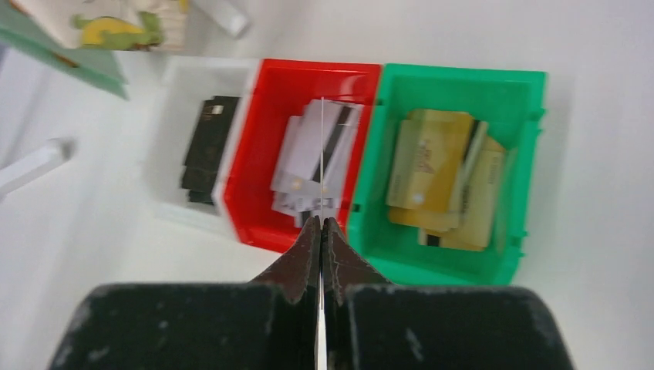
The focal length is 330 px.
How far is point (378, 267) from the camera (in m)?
0.279
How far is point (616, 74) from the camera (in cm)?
28.9
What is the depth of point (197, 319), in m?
0.032
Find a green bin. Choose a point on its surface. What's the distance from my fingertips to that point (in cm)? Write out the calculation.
Where the fingertips would meet: at (321, 223), depth ≈ 15.0 cm
Green bin: at (496, 94), depth ≈ 25.7 cm
Forward = object depth − fingertip depth = 25.7 − 15.0 = 10.7 cm
Right of the fingertips ≈ 13.4 cm
Down from the fingertips ≈ -8.8 cm
Total distance = √(forward² + right² + down²) = √(10.7² + 13.4² + (-8.8)²) = 19.3 cm
